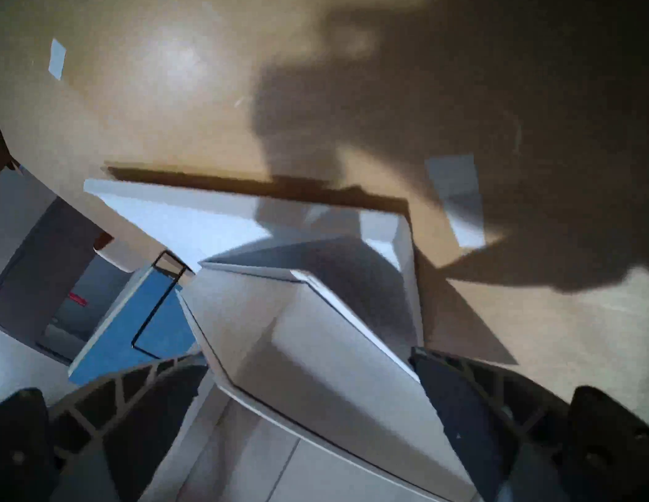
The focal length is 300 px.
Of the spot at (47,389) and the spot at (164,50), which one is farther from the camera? spot at (47,389)
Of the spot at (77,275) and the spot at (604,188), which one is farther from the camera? spot at (77,275)
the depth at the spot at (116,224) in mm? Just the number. 499
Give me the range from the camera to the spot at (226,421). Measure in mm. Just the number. 1803
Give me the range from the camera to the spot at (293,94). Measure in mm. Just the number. 97
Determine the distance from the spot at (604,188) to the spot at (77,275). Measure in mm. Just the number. 4416
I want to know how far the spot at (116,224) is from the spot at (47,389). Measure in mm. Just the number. 4399
